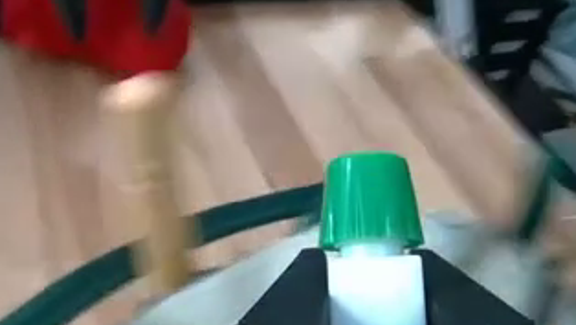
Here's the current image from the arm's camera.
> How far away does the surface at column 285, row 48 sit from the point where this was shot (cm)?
Approximately 51.8 centimeters.
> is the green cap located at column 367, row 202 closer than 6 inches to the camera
yep
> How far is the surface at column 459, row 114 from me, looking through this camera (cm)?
It's roughly 49.6 centimeters from the lens.
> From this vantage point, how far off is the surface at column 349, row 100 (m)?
I'd say 0.482 meters.
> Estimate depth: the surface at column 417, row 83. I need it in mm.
Around 517 millimeters.
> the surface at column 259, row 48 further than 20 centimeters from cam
yep
